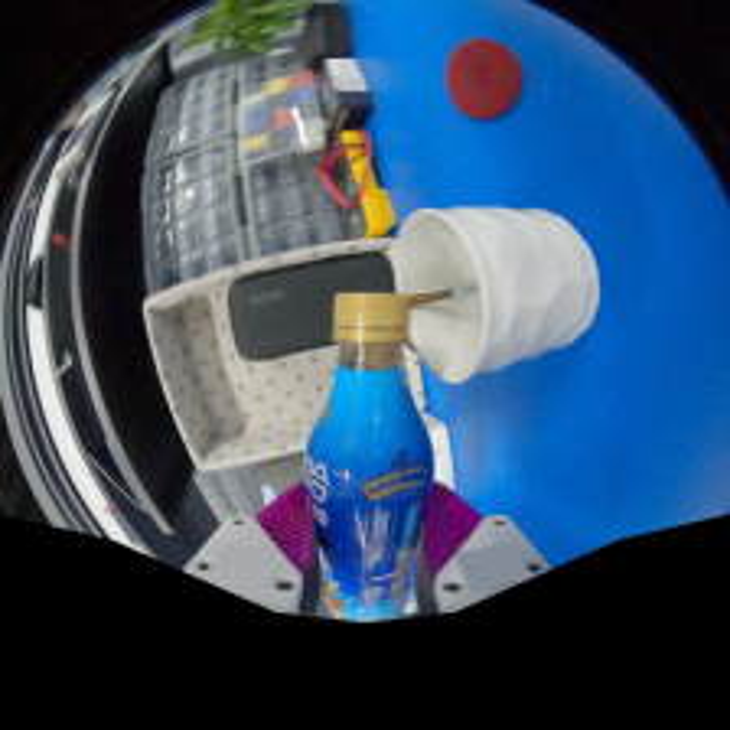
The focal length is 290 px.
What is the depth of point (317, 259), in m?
0.337
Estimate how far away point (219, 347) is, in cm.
38.6
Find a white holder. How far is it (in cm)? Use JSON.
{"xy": [216, 353], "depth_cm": 38.6}
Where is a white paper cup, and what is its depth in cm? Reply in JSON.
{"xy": [506, 288], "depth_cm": 9.4}
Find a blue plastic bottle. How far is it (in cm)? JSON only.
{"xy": [369, 474], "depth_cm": 8.8}
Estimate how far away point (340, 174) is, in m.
0.357
